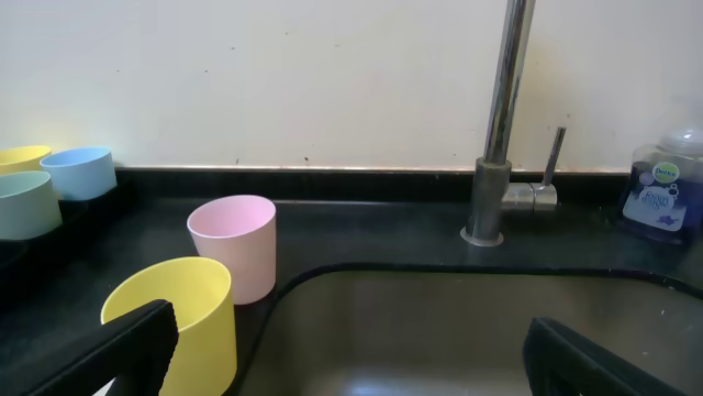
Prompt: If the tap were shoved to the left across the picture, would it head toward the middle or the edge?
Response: the middle

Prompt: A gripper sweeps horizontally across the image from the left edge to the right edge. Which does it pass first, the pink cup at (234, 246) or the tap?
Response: the pink cup

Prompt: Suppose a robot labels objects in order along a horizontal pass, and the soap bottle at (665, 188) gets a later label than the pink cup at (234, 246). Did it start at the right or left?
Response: left

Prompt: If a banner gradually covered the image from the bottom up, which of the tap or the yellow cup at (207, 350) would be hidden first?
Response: the yellow cup

